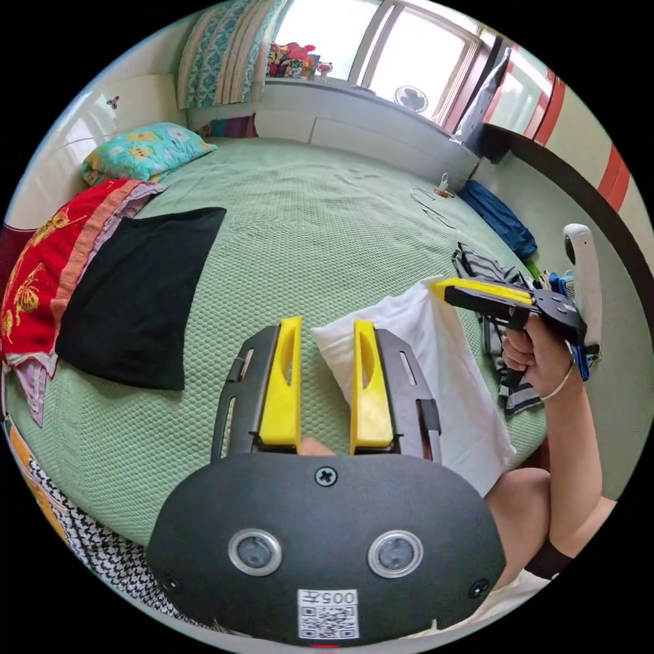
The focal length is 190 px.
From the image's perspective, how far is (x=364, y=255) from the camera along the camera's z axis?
1.127 ft

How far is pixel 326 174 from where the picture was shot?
57.4cm

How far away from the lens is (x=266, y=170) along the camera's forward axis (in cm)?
50.5

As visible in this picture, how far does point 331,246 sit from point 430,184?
1.327m

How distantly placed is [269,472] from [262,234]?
356mm

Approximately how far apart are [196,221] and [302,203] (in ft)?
0.800

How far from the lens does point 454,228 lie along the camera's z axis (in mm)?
595

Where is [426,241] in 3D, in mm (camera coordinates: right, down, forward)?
(269, -243, 448)

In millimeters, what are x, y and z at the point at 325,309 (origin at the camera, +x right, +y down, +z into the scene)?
(-3, -30, 263)

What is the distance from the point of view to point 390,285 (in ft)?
1.064

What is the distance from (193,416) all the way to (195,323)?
0.112 m

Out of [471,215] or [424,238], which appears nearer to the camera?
[424,238]

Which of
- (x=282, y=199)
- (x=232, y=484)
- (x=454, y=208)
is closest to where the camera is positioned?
(x=232, y=484)

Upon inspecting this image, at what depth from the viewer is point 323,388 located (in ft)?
0.708

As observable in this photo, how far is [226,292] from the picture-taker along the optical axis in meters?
0.236

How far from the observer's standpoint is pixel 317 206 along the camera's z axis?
403 millimetres

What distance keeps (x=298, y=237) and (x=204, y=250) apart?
6.59 inches

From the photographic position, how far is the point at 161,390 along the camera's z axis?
0.164m

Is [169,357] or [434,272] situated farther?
[434,272]

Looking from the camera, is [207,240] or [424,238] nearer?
[207,240]

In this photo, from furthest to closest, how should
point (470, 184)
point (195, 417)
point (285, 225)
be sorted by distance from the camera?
point (470, 184) > point (285, 225) > point (195, 417)

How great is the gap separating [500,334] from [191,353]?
1.688 ft

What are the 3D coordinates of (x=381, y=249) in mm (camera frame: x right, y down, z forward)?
(113, -170, 370)
